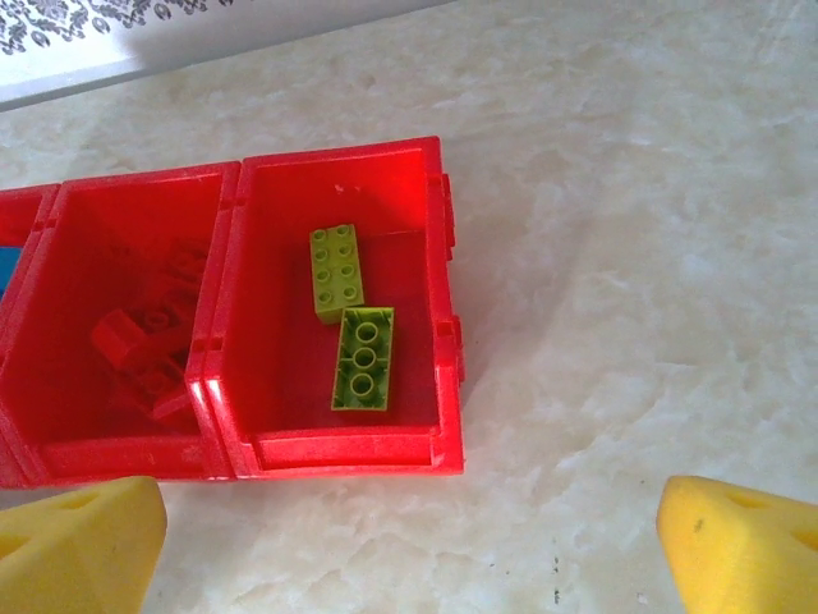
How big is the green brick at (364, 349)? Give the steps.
True size ≈ 6.1 cm
Edges: (359, 409), (368, 307)
Size in the image = sqrt((368 - 359)^2 + (409 - 307)^2) = 102 px
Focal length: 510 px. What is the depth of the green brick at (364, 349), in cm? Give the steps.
Depth = focal length * true size / size in the image = 510 * 6.1 / 102 = 30.5 cm
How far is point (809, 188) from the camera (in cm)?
32.8
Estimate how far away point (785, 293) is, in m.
0.298
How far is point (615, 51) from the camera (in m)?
0.411
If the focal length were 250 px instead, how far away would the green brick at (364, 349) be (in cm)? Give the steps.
Depth = focal length * true size / size in the image = 250 * 6.1 / 102 = 15.0 cm
